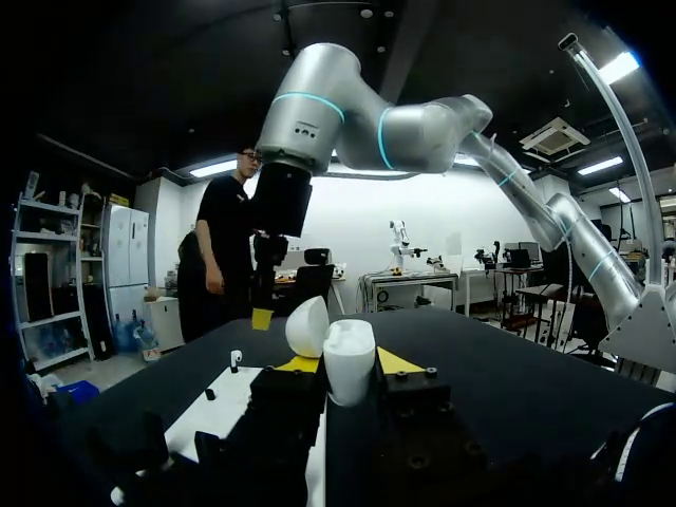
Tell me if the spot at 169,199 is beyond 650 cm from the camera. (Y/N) N.
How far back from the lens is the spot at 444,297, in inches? 115.2 in.
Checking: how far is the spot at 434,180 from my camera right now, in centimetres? 317.7 cm.
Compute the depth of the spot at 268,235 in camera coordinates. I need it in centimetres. 22.1 cm.
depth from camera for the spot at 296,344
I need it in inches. 4.1 in.
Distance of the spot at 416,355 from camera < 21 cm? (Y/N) N.
